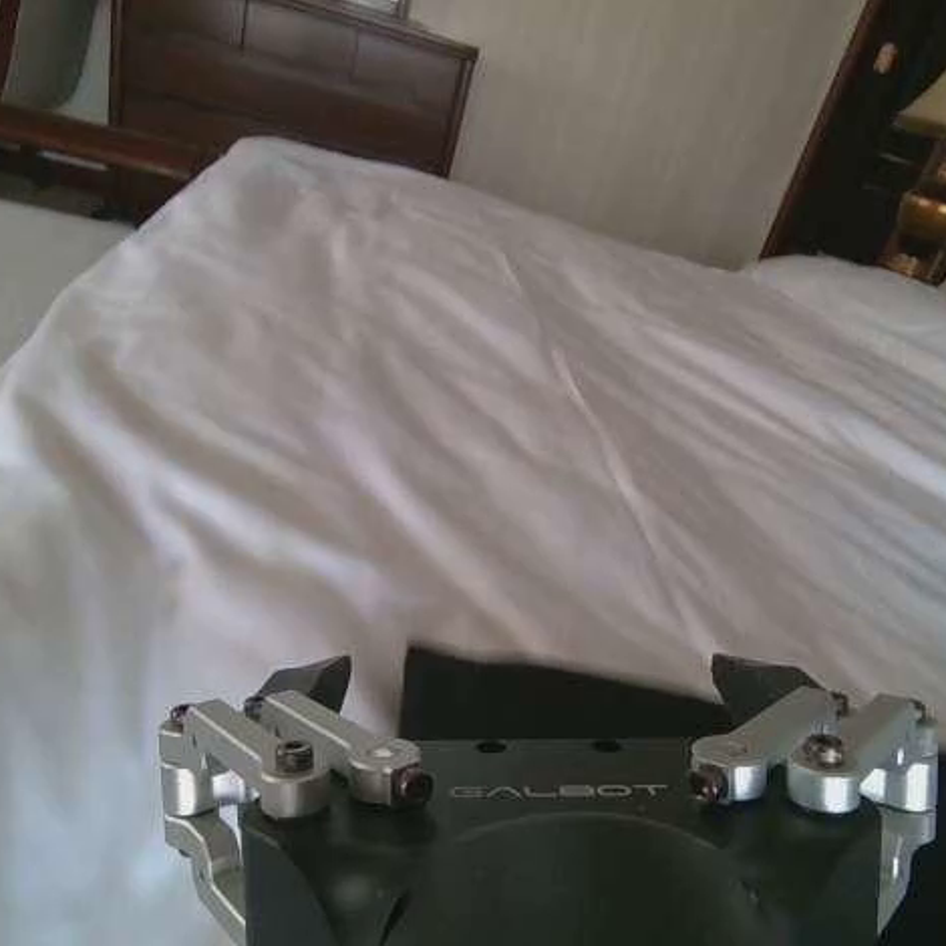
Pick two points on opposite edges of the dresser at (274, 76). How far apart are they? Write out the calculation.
True size ≈ 115.5 cm
Endpoints: (114, 63), (467, 92)
Size in pixels = √((467 - 114)² + (92 - 63)²) = 354 px
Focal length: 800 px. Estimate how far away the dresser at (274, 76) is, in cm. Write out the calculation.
Depth = focal length · true size / size in pixels = 800 · 115.5 / 354 = 261.0 cm
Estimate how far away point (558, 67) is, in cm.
318.1
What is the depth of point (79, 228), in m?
1.274
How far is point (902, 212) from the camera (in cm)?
241.2
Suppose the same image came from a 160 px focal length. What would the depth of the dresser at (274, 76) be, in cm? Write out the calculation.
Depth = focal length · true size / size in pixels = 160 · 115.5 / 354 = 52.2 cm
